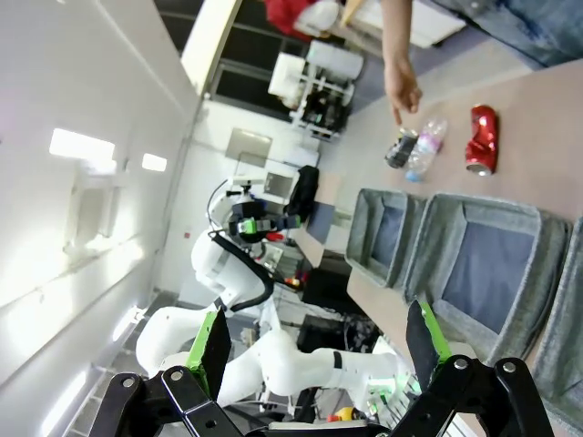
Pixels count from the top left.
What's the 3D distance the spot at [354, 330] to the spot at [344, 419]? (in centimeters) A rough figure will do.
198 centimeters
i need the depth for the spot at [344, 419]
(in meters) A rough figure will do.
0.98 meters
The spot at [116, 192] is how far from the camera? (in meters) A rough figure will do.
2.94 meters
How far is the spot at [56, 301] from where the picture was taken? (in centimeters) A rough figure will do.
208 centimeters
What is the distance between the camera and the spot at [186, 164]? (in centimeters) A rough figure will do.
477 centimeters
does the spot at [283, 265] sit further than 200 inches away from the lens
no
